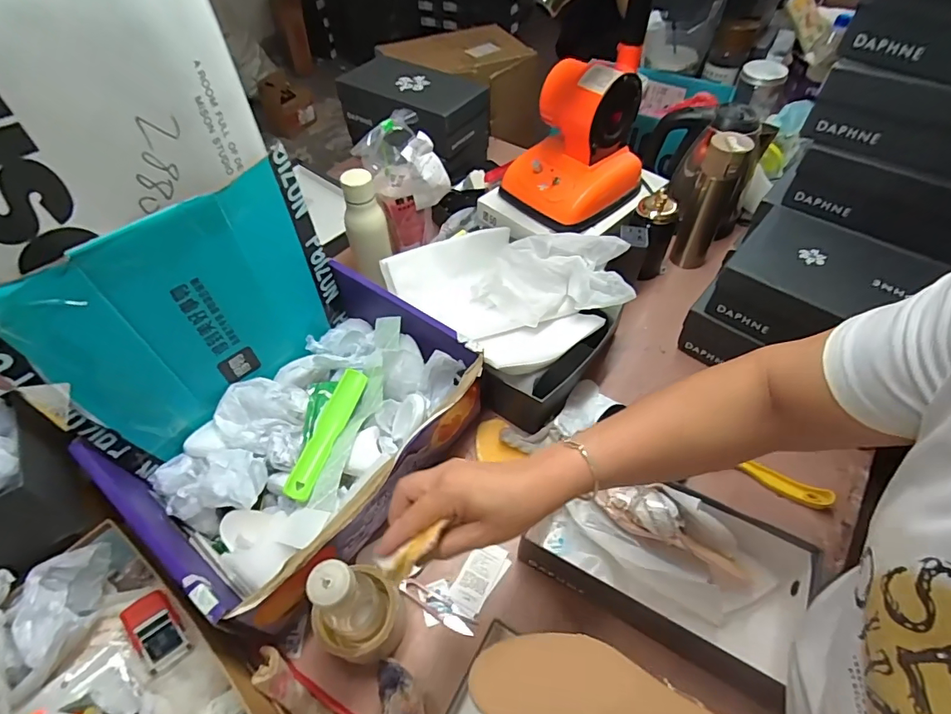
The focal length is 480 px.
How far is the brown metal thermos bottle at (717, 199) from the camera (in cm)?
85.7
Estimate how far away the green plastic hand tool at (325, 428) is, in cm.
63.0
